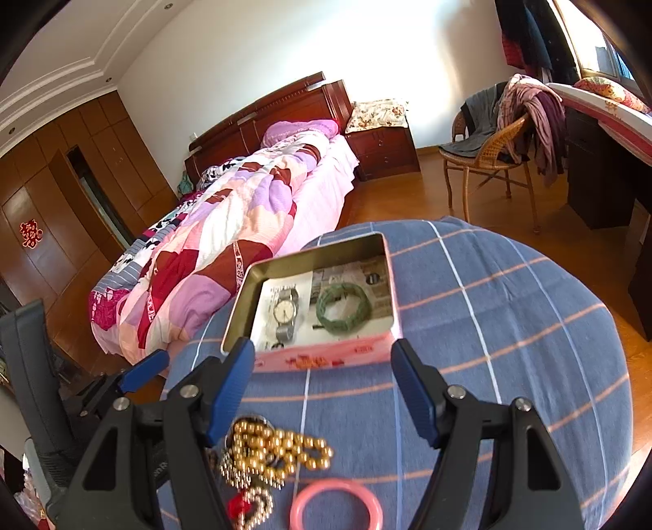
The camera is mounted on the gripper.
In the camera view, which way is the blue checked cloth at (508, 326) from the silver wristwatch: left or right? right
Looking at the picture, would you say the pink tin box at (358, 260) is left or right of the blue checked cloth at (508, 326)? left
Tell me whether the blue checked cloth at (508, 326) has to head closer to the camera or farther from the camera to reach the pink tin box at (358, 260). farther
